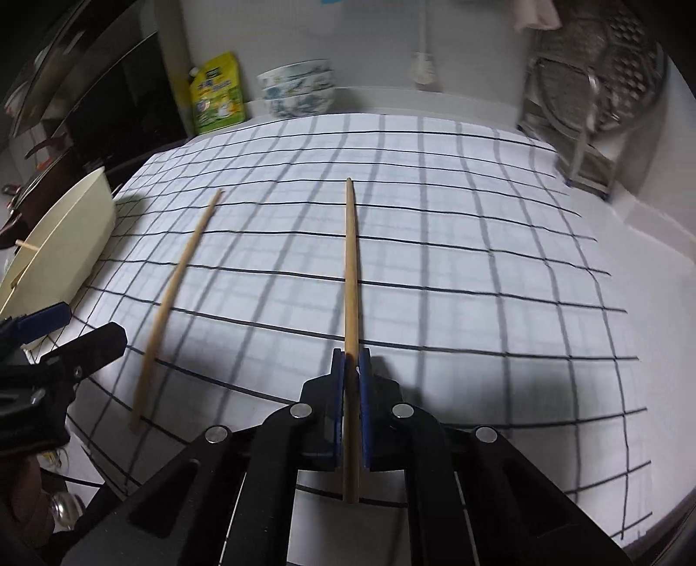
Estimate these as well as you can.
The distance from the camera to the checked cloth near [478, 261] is 162 millimetres.
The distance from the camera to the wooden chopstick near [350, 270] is 161 millimetres.
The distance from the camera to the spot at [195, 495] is 40 millimetres.
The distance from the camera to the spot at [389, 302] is 150 millimetres.
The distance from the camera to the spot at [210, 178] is 273 millimetres.
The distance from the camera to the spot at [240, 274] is 172 millimetres.
